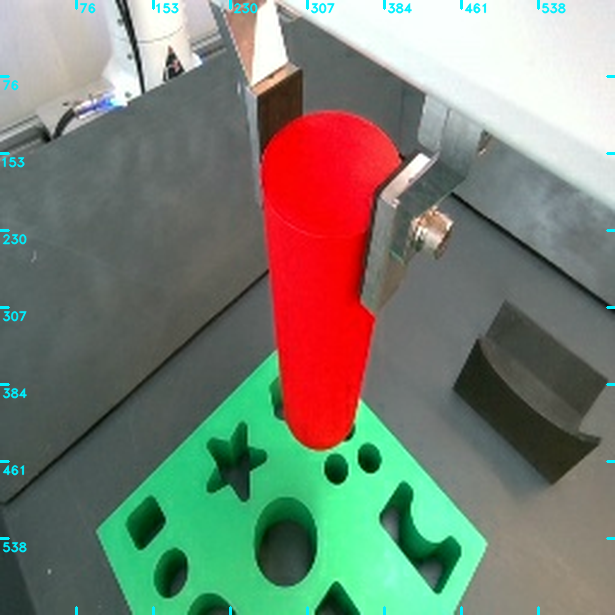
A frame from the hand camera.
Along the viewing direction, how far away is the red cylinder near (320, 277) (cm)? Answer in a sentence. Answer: I'd estimate 13.9 cm.
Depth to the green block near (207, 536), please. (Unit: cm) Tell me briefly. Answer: Depth: 30.8 cm.
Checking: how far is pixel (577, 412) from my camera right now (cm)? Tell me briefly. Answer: Roughly 41.9 cm.
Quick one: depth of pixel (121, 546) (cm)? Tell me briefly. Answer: Approximately 30.3 cm.
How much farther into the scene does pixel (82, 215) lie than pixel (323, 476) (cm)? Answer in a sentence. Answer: That's about 5.4 cm.
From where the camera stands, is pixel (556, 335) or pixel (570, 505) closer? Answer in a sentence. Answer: Pixel (570, 505) is in front.
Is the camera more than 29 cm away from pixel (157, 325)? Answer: yes
